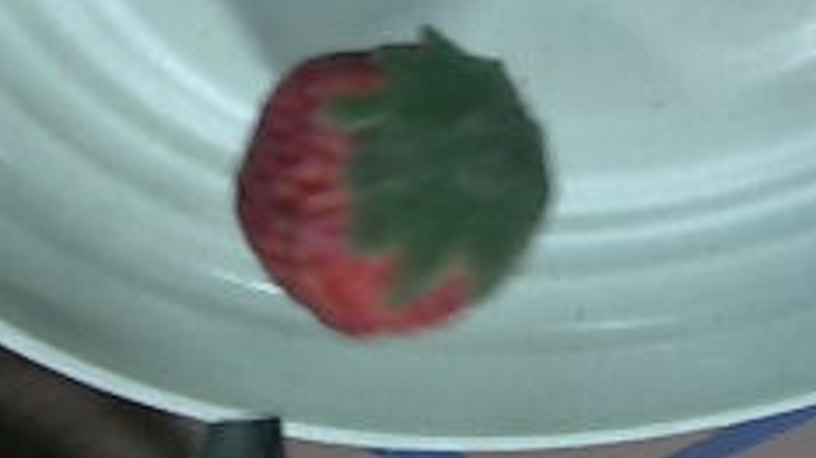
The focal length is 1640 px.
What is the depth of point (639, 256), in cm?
22.2
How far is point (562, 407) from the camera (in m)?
0.224
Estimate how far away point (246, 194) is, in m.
0.168
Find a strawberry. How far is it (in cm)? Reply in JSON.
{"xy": [397, 169], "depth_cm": 16.3}
